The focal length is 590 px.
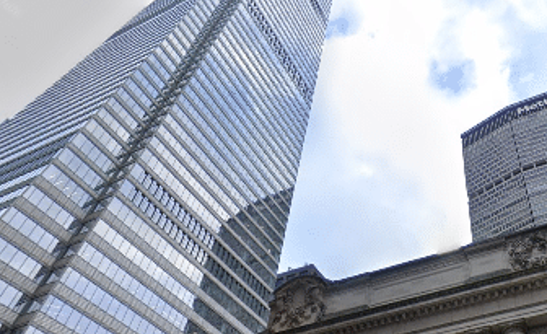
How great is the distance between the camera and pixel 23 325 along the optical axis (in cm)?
4455

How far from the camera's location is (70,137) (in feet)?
187

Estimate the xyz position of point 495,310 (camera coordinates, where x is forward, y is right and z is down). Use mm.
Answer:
(23541, 9123, 5857)

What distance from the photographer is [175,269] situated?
60.2 metres

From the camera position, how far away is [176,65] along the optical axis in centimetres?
7921

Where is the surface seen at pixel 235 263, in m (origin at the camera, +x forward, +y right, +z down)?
(72.06, -4.40, 11.59)

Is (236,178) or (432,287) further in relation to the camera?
(236,178)

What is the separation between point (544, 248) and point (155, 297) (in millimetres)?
39288

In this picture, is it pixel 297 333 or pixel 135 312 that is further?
pixel 135 312

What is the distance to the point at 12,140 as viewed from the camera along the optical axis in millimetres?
67555

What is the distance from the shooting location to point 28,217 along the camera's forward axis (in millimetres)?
49886

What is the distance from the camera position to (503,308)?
23.4 metres

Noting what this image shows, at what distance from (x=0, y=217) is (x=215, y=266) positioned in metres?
25.5

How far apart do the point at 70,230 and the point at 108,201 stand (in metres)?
4.33

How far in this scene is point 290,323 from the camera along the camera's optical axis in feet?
99.8

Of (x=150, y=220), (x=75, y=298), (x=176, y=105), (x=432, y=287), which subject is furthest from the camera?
(x=176, y=105)

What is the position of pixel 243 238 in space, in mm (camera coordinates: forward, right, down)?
(76059, -3614, 9131)

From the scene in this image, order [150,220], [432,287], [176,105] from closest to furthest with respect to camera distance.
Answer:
[432,287] < [150,220] < [176,105]

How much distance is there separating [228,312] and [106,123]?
24268mm

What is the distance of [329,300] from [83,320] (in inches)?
1009

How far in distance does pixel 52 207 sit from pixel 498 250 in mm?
38713

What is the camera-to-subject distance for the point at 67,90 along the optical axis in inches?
3123

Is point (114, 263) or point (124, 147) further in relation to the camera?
point (124, 147)
